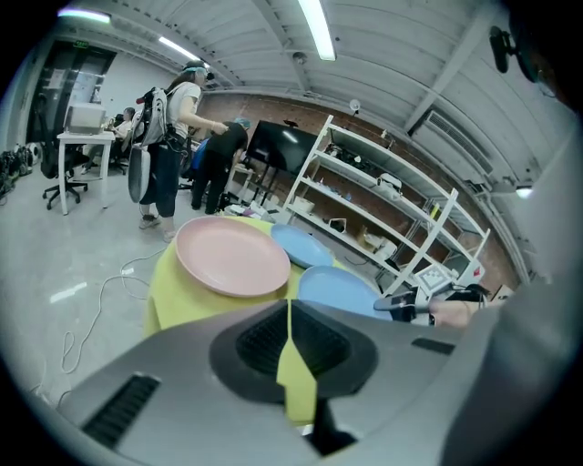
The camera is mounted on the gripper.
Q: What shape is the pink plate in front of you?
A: The pink plate is round.
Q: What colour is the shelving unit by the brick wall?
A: The shelving unit is white.
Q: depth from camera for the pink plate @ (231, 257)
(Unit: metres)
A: 0.29m
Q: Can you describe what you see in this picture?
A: I see a table with several plates on it in a bright indoor workspace, with people standing in the background and a white shelving unit against a brick wall.
